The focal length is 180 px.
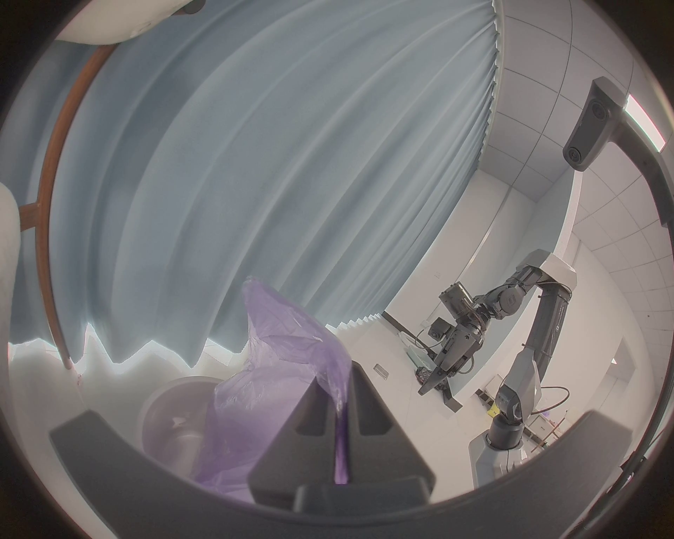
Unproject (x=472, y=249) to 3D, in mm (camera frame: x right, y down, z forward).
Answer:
(1847, -275, 2115)

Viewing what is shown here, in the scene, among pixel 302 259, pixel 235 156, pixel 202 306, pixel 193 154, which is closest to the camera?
pixel 193 154

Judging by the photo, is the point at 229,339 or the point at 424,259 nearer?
the point at 229,339

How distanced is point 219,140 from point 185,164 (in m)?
0.07

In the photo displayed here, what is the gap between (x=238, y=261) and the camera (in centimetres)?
34.8

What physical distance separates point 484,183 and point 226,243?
125.09 inches

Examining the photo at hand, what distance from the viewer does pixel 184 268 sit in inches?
12.21

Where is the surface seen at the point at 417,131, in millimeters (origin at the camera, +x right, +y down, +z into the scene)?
(322, -552, 580)

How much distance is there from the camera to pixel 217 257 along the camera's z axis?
32.6 centimetres

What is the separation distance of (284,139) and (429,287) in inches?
97.63

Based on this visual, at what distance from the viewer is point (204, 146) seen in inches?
8.45

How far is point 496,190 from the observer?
6.457 ft

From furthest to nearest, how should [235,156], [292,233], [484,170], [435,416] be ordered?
[484,170]
[435,416]
[292,233]
[235,156]

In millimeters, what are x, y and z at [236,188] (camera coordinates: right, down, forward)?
(-186, -151, 295)

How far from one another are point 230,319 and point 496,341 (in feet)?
5.99

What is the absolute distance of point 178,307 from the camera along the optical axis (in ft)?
1.07

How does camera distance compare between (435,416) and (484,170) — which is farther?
(484,170)

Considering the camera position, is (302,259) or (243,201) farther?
(302,259)

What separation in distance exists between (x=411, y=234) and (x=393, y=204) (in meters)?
0.56

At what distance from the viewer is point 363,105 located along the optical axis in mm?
395

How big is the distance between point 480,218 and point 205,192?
9.656 feet

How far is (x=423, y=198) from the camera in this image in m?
1.03

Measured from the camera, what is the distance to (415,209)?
102.6cm
